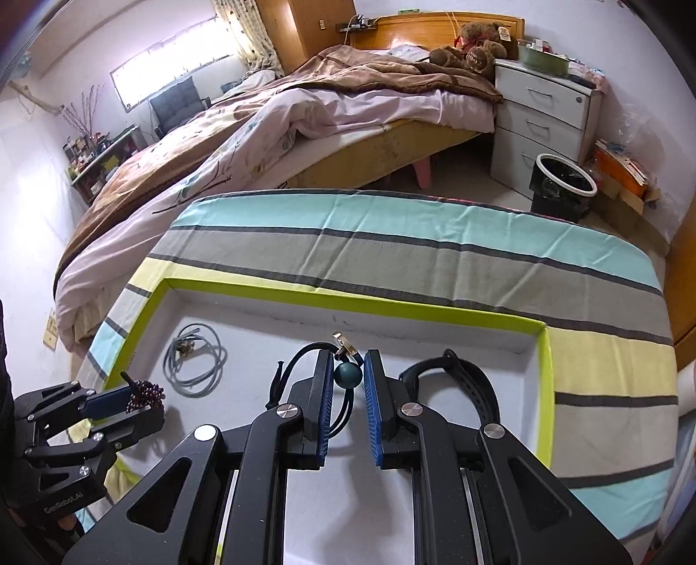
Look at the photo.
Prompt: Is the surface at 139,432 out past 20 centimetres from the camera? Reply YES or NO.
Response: NO

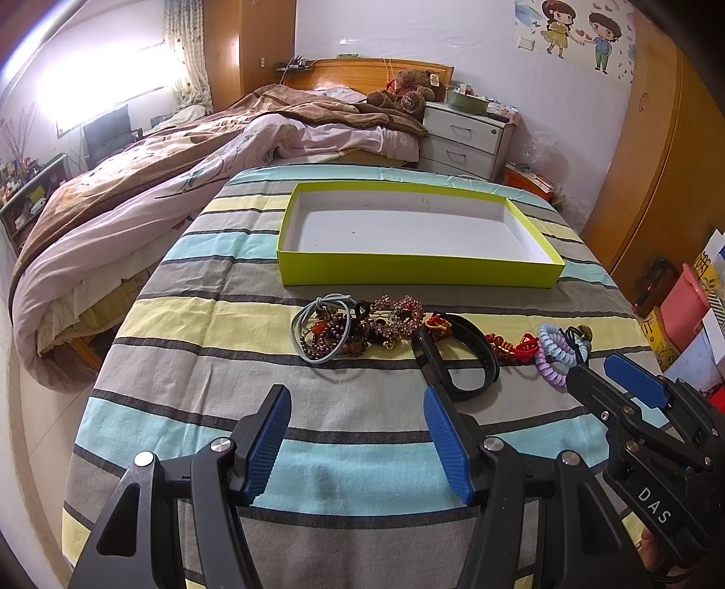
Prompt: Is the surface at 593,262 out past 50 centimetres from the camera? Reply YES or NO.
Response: NO

